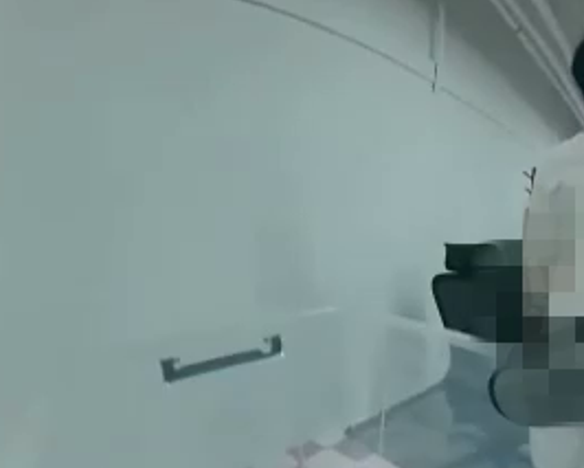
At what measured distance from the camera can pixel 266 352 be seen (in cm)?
48.4

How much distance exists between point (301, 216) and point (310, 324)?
100.5 cm

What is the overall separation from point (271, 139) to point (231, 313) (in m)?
0.70

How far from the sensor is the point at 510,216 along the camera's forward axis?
2521 millimetres

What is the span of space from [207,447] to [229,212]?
954 millimetres

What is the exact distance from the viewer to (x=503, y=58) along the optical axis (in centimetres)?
247.2

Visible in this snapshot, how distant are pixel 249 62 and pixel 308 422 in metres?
1.33

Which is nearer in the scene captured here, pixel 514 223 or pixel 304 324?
pixel 304 324

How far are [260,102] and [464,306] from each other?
4.134 ft

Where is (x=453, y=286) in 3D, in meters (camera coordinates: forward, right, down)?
(1.437, 0.752, 0.221)

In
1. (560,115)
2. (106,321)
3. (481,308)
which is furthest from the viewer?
(560,115)

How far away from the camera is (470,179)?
85.53 inches

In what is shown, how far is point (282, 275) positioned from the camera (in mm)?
1424

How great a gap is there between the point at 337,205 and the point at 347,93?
21.59 inches

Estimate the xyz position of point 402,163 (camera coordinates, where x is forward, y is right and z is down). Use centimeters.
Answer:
(181.1, 58.1, -40.6)

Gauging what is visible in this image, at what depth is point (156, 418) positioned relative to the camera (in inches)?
16.68

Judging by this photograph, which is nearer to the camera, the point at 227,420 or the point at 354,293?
the point at 227,420

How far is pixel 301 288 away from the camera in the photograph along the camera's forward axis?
1.47 m

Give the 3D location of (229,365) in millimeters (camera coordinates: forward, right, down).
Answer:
(466, -97, 183)

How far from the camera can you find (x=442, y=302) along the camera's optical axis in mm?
1427

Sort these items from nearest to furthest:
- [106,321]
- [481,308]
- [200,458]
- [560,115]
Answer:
1. [200,458]
2. [106,321]
3. [481,308]
4. [560,115]

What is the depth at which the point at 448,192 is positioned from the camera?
2036 millimetres

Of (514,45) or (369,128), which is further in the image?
(514,45)
